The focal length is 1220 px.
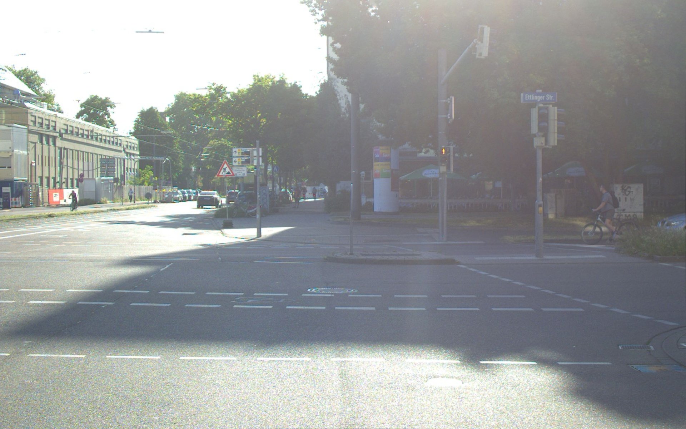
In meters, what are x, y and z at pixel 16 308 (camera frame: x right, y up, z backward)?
(-4.16, -1.25, -15.72)

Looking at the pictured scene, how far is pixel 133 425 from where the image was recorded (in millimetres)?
8162

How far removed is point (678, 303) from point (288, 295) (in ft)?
18.5

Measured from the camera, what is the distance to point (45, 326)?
13818 millimetres

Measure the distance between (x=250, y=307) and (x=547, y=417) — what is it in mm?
8120

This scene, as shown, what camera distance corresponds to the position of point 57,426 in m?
8.24

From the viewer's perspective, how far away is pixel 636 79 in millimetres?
42551

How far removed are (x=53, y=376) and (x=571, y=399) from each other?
4.30 metres

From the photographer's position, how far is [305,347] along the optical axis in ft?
40.8

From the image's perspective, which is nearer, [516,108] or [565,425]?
[565,425]

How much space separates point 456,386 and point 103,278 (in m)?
11.5

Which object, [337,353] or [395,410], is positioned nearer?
[395,410]

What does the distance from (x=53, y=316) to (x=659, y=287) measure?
385 inches

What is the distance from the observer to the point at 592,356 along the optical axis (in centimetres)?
1209

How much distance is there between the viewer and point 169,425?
824cm

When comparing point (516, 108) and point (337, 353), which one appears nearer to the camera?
point (337, 353)

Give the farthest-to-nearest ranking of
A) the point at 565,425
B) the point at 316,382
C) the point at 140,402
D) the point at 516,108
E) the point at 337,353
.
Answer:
the point at 516,108, the point at 337,353, the point at 316,382, the point at 140,402, the point at 565,425

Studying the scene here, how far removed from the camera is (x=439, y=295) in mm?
18379

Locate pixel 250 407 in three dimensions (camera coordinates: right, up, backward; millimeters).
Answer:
(-661, -1445, -9024)

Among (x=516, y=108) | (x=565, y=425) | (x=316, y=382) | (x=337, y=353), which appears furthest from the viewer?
(x=516, y=108)

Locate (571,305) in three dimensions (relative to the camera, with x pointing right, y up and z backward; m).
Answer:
(3.27, -1.34, -17.37)

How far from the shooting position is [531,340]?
529 inches

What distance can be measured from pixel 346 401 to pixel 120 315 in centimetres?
639
